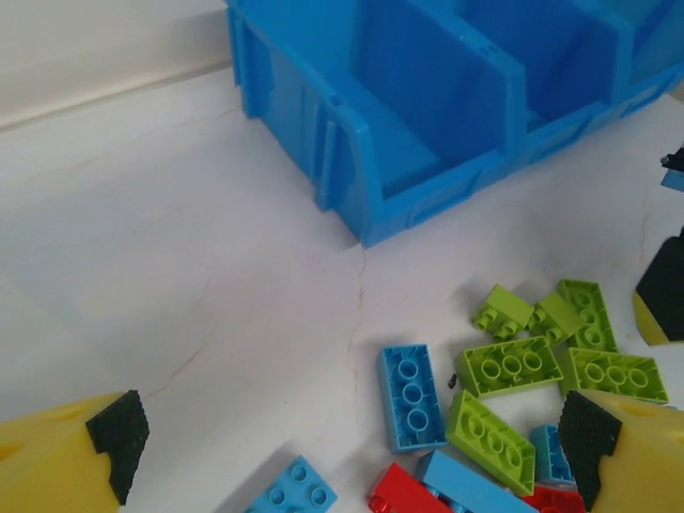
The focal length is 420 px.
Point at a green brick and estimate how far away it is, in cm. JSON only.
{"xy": [476, 430], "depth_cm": 25.5}
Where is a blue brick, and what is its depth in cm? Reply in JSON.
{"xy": [414, 421], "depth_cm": 26.2}
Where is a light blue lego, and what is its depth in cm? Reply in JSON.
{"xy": [552, 464], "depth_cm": 25.2}
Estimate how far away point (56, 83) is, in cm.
39.5
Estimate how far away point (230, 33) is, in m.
0.343
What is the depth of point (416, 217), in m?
0.337
